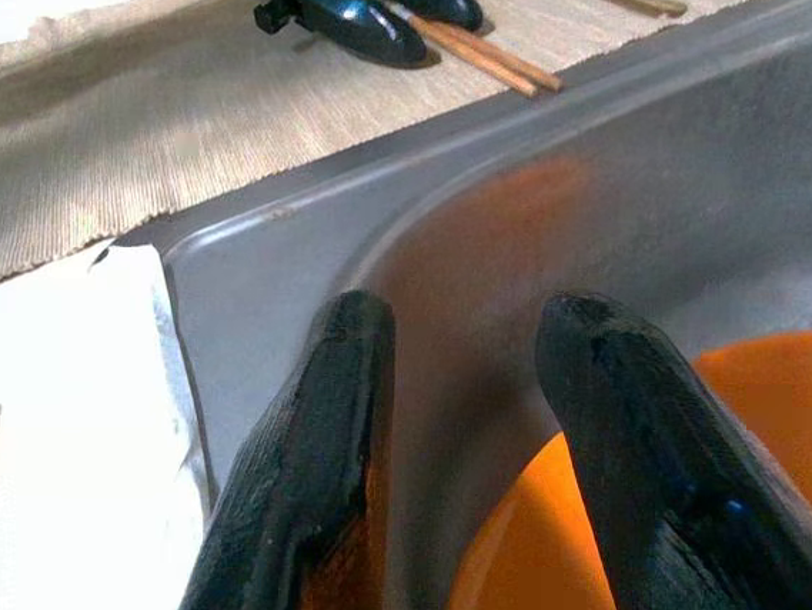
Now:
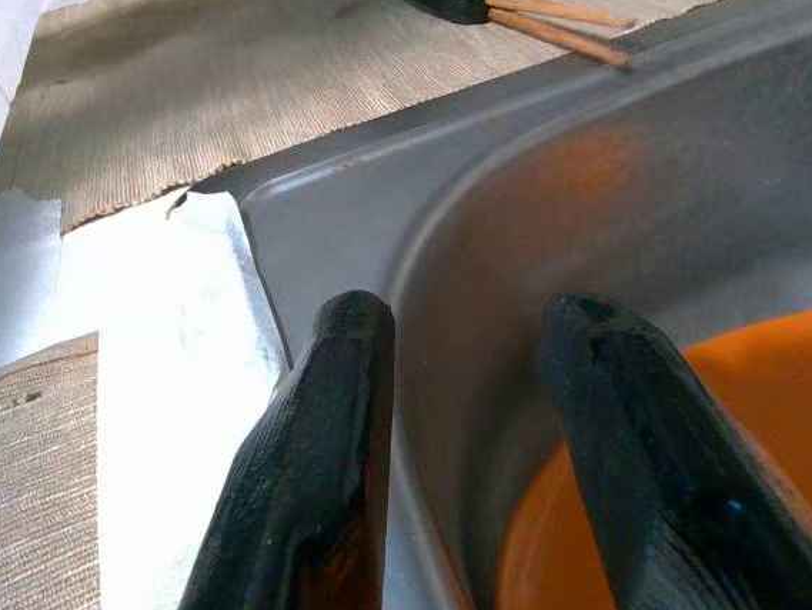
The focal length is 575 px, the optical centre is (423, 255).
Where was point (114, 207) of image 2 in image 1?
[34, 263]
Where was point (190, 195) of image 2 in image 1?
[112, 248]
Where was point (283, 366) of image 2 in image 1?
[194, 436]
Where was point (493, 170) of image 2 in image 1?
[426, 214]
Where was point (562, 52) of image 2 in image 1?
[499, 89]
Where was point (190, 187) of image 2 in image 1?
[113, 240]
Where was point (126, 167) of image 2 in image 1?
[50, 218]
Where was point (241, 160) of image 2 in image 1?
[169, 210]
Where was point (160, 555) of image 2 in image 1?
out of view
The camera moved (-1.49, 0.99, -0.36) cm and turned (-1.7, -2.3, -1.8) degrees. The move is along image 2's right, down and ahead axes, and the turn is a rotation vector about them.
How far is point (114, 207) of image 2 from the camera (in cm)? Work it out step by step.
In image 1: (34, 263)
Lens distortion: small
Without the rotation = (34, 263) rotated by (1.7, 2.3, 1.8) degrees = (67, 234)
Parallax in x = 67 - 114 = -47 px
Pixels from centre = 67 - 423 = -356 px
Depth = (focal length * move right - pixels from centre * move ahead) / parallax = (575 * (-1.49) - (-356) * (-0.36)) / (-47) = (-856.75 - 128.16) / (-47) = -984.91 / (-47) = 21.0 cm
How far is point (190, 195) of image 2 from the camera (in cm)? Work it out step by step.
In image 1: (112, 248)
Lens distortion: small
Without the rotation = (112, 248) rotated by (1.7, 2.3, 1.8) degrees = (142, 222)
Parallax in x = 142 - 190 = -48 px
Pixels from centre = 142 - 423 = -281 px
Depth = (focal length * move right - pixels from centre * move ahead) / parallax = (575 * (-1.49) - (-281) * (-0.36)) / (-48) = (-856.75 - 101.16) / (-48) = -957.91 / (-48) = 20.0 cm
